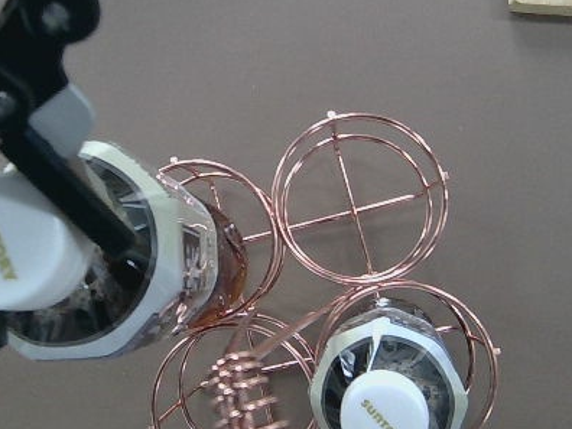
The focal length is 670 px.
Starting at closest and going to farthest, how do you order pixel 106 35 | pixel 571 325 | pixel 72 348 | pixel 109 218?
pixel 109 218
pixel 72 348
pixel 571 325
pixel 106 35

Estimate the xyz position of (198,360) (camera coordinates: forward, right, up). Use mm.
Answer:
(455, -59, -99)

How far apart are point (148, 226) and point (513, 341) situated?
33.6 cm

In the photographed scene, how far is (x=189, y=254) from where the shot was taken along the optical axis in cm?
20.1

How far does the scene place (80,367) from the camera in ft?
1.50

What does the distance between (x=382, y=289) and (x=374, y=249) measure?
1.07 inches

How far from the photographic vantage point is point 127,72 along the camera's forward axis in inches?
18.63

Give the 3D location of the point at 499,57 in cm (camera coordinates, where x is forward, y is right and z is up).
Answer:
(46.4, 14.3, 10.6)

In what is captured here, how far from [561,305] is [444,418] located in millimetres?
206

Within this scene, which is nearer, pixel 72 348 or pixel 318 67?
pixel 72 348

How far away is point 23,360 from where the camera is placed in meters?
0.46

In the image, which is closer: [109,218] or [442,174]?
[109,218]

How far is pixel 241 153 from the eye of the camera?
46.5cm

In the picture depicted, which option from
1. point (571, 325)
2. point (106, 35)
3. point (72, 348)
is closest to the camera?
point (72, 348)

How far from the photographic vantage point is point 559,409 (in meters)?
0.44

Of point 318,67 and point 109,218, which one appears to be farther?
point 318,67

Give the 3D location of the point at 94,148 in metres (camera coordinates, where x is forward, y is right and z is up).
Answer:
(0.177, -0.051, 0.018)

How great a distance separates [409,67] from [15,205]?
369 mm

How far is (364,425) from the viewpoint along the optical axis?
271 millimetres

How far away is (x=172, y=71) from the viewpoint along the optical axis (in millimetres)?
472

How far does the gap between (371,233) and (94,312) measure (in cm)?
30.2

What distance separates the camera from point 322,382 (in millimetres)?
296

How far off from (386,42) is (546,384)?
247mm
